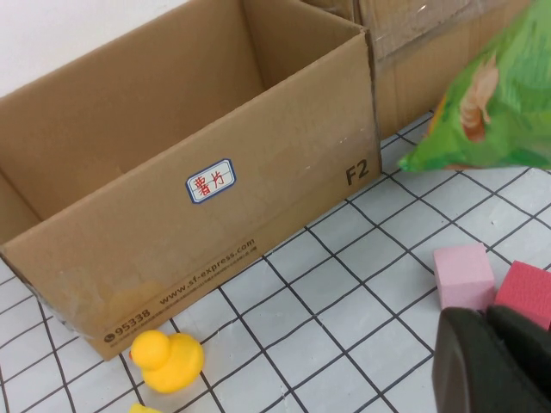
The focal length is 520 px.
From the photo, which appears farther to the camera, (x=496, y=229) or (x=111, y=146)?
(x=111, y=146)

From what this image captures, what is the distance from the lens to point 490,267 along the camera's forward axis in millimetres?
374

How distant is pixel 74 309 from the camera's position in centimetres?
37.6

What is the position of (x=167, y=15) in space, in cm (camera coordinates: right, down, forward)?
(-10.4, -19.7, 51.9)

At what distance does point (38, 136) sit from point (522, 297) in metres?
0.444

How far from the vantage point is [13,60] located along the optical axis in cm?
48.2

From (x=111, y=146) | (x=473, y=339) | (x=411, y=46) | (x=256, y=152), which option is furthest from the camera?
(x=111, y=146)

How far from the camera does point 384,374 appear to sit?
37.1 centimetres

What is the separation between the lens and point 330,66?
396mm

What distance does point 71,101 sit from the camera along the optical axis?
1.667ft

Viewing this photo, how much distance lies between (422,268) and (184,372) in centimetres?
20.5

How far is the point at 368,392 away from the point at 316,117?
210 mm

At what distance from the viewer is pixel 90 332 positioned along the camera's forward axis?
40.1cm

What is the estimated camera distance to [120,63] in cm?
51.5

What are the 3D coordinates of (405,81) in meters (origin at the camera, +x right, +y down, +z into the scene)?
(0.130, -0.130, 0.512)

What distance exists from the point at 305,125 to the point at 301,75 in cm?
4.2

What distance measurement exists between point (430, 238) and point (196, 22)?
319 millimetres

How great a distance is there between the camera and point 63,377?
0.435 metres

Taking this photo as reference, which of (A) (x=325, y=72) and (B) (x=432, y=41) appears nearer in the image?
(A) (x=325, y=72)

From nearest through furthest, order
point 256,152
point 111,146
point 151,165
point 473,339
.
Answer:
point 473,339 < point 151,165 < point 256,152 < point 111,146

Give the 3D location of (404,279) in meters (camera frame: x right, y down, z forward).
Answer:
(0.107, 0.053, 0.422)

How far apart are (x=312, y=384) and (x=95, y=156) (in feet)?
1.088
